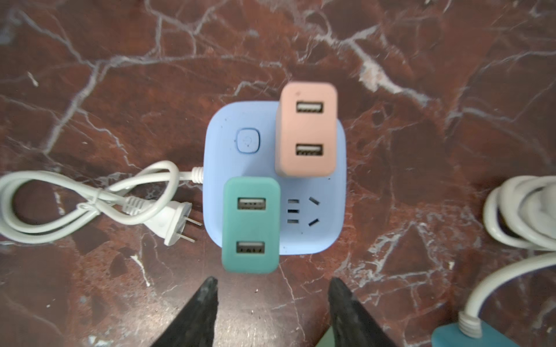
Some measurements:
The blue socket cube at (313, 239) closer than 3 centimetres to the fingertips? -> Nope.
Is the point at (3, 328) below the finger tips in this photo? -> Yep.
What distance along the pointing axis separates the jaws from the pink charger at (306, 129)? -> 2.8 centimetres.
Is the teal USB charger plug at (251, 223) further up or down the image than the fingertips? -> Up.
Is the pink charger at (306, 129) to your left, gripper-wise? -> Nope.
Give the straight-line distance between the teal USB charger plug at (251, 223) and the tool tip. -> 3.1 centimetres.
